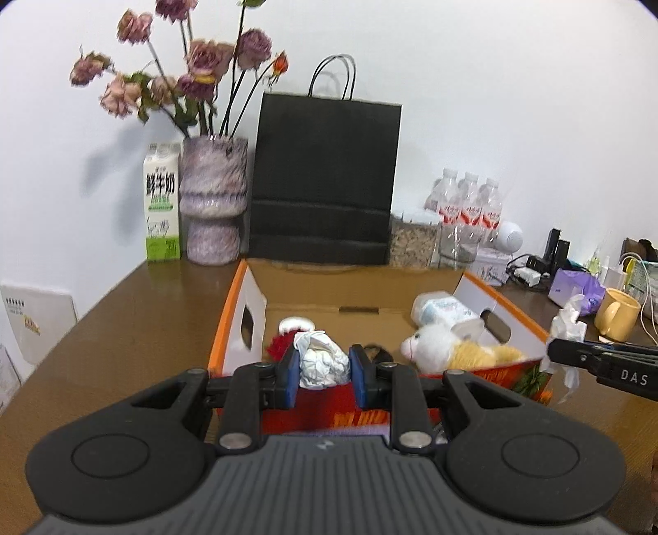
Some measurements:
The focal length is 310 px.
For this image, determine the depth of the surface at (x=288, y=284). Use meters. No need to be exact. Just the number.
0.41

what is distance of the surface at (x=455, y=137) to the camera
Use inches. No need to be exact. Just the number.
24

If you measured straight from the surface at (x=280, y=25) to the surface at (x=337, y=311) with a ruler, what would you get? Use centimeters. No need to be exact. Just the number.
60

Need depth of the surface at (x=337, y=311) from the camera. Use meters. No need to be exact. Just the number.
0.43

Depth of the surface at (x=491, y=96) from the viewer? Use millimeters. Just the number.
574

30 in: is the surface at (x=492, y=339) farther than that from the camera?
no

